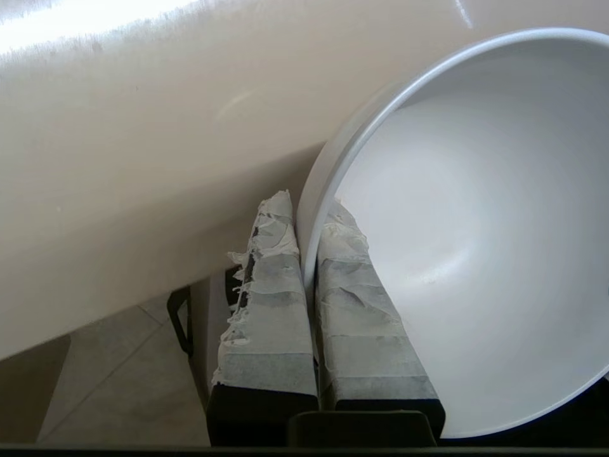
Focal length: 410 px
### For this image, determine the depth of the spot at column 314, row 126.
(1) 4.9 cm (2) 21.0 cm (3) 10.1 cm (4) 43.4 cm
2

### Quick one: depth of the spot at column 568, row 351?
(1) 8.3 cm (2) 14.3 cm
2

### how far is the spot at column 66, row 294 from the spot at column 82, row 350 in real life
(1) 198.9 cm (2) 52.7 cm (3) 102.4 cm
3

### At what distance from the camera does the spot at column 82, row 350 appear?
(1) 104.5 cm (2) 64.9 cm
1

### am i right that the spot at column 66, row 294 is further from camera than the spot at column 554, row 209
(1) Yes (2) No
1

